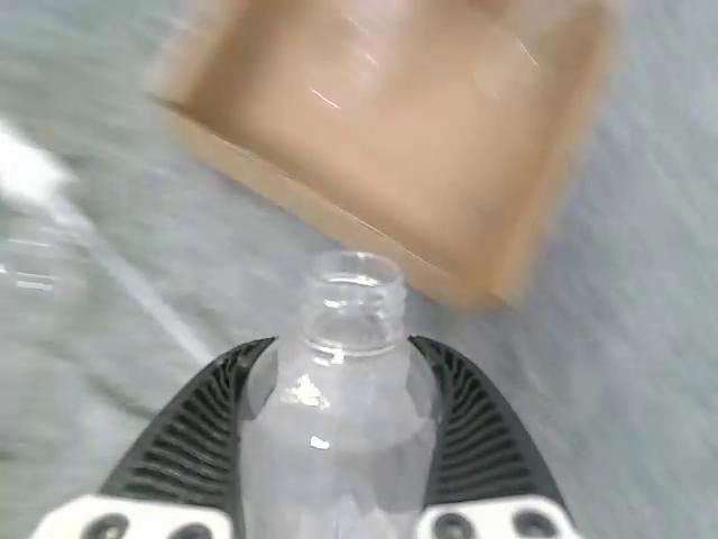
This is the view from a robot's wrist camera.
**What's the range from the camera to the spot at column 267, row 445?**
about 101 mm

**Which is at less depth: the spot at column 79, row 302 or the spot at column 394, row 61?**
the spot at column 79, row 302

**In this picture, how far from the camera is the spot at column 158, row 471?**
about 83 mm

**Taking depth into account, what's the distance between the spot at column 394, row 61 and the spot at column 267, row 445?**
about 258 mm

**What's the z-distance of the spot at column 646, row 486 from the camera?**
about 261 mm

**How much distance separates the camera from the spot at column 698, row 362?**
about 275 mm

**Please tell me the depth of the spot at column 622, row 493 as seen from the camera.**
about 258 mm

